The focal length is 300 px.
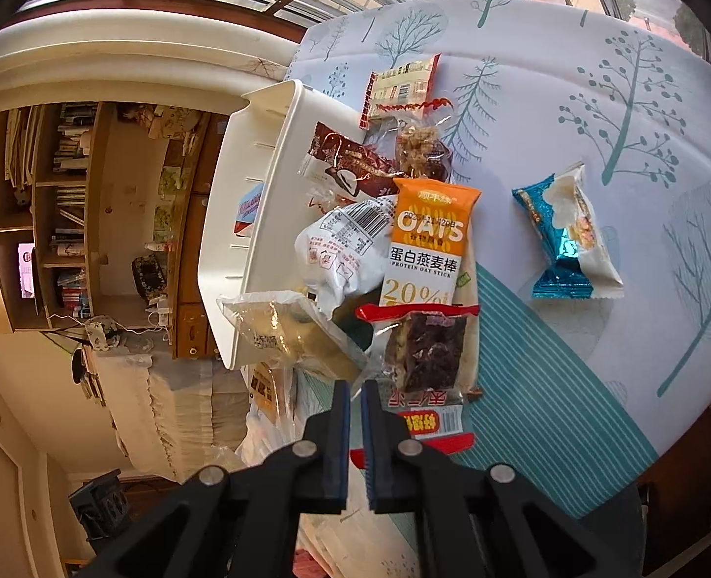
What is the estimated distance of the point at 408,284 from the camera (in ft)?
0.572

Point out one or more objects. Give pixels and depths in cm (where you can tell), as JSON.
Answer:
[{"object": "bin", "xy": [254, 187]}, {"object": "orange oat stick", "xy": [426, 241], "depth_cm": 16.9}, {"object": "red date-cake packet", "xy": [424, 359], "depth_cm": 15.3}, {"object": "blue packet", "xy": [568, 237], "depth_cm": 11.9}]

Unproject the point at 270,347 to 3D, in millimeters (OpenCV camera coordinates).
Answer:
(-68, 46, 230)

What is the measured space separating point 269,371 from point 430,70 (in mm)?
369

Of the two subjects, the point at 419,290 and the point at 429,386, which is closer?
the point at 429,386

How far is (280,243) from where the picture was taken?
0.274 meters

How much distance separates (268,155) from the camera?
1.447 ft

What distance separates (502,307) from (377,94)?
8.49 inches

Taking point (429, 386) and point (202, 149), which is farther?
point (202, 149)

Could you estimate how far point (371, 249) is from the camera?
185mm

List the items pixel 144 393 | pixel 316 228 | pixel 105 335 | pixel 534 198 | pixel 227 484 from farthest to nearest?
pixel 144 393 → pixel 105 335 → pixel 316 228 → pixel 534 198 → pixel 227 484

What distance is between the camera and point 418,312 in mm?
155

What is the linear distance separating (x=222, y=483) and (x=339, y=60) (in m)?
0.437

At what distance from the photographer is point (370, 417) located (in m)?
0.096

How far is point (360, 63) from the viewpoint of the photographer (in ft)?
0.925

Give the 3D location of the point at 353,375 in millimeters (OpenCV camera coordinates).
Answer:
(-2, 64, 218)

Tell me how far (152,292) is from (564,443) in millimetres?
1679

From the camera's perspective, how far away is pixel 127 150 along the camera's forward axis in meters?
1.046
